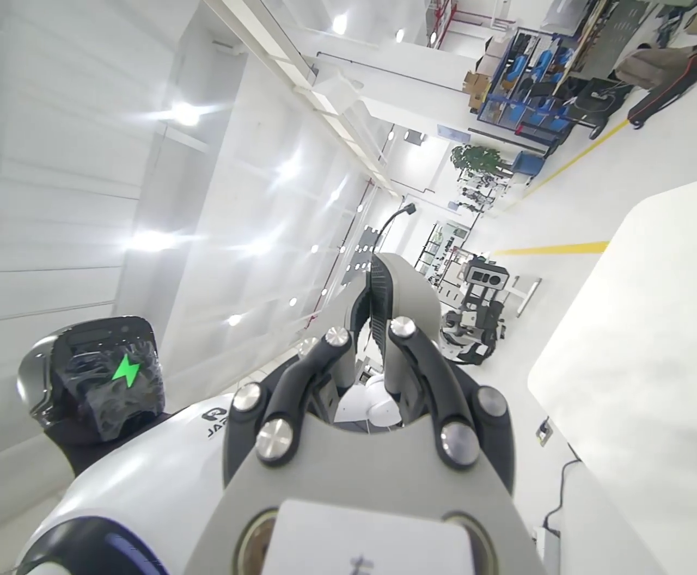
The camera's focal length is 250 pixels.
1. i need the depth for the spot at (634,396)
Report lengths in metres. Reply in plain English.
Close to 0.41 m.
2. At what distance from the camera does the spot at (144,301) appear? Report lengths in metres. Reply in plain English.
I'd say 4.30 m.
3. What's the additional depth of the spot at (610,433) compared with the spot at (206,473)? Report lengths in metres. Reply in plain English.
Roughly 0.07 m farther from the camera.
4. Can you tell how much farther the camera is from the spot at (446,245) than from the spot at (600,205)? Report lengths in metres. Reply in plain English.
Around 5.00 m deeper.
